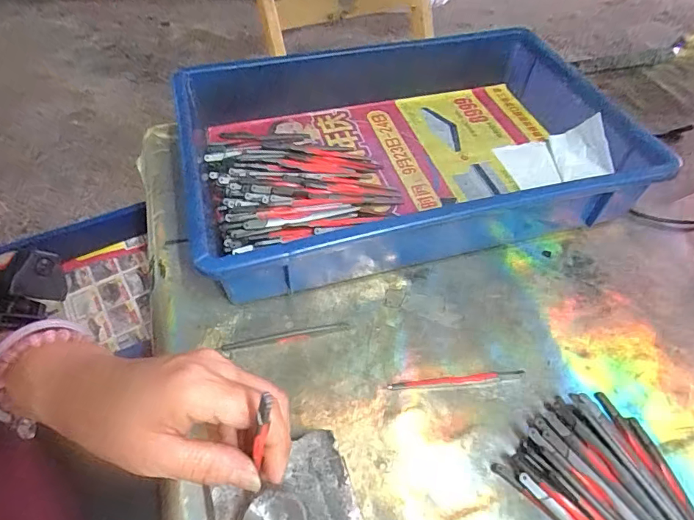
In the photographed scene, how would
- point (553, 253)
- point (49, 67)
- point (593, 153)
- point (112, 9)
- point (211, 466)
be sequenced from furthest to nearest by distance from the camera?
point (112, 9) → point (49, 67) → point (593, 153) → point (553, 253) → point (211, 466)

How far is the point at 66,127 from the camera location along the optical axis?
61.27 inches

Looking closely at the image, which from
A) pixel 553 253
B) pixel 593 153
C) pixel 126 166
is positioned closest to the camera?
pixel 553 253

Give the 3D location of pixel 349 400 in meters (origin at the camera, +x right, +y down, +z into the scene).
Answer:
(0.002, 0.107, 0.334)

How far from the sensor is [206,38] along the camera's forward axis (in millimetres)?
1920

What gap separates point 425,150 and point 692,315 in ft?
1.015

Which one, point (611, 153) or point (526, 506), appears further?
point (611, 153)

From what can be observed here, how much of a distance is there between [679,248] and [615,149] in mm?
117

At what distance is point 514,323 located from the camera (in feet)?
1.224

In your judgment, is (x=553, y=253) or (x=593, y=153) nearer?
(x=553, y=253)

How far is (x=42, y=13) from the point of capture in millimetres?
2191

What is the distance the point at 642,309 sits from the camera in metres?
0.384

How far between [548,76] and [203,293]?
0.488m

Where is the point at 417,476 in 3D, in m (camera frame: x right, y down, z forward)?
(0.049, 0.149, 0.300)

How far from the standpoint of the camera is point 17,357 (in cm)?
25.3

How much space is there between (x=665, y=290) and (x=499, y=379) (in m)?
0.194

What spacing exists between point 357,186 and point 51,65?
197.3 centimetres

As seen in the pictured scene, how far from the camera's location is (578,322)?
1.230 ft

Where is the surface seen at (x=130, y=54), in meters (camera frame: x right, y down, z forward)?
(-0.868, -0.822, 1.825)

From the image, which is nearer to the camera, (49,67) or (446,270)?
(446,270)

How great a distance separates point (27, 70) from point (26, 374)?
6.966ft

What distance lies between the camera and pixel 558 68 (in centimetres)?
54.8

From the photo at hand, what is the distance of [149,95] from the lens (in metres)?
1.619
